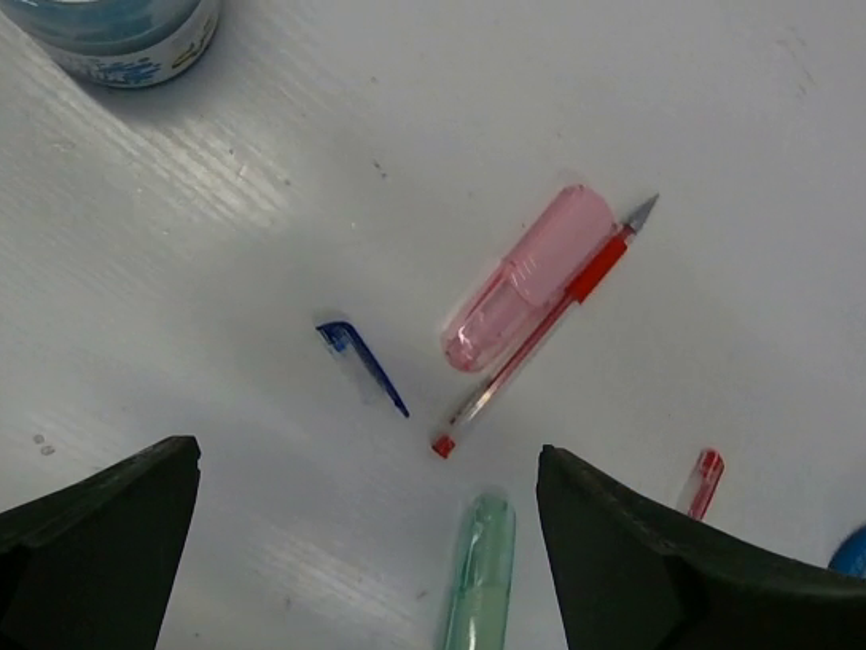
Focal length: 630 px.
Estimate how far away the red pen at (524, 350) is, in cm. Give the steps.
Actual span ~ 13.7 cm
Edges: (435, 452), (655, 202)
Apparent span = sqrt((655 - 435)**2 + (452 - 202)**2) = 333 px
Depth = focal length * actual span / apparent span = 630 * 13.7 / 333 = 25.9 cm
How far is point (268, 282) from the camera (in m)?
0.232
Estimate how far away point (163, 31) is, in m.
0.166
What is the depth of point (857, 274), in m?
0.286
